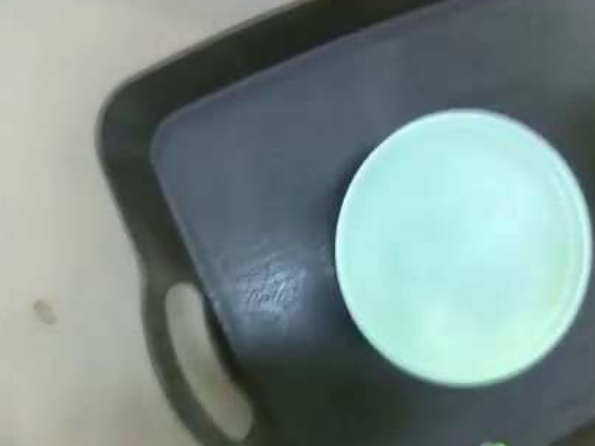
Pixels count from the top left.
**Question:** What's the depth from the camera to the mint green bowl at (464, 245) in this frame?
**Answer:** About 254 millimetres

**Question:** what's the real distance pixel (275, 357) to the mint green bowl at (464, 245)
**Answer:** About 110 millimetres

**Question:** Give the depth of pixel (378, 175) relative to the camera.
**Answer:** About 253 millimetres

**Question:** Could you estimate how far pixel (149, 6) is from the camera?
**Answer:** About 264 millimetres

